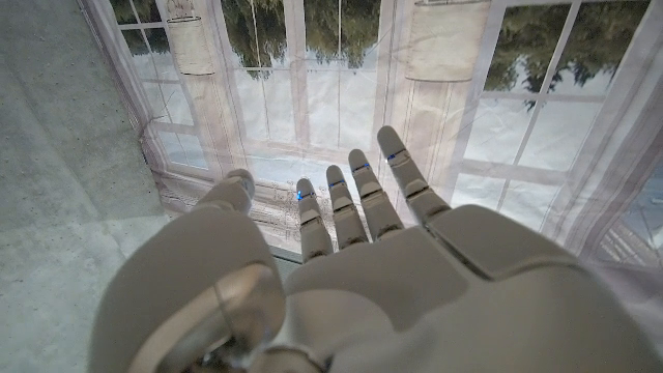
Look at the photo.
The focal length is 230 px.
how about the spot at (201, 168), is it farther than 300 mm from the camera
yes
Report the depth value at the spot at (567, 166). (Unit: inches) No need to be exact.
around 16 in
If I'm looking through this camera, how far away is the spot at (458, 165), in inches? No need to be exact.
around 19 in
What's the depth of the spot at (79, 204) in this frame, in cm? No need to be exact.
around 75 cm
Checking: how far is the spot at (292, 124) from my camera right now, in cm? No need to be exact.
around 58 cm
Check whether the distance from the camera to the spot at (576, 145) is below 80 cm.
yes
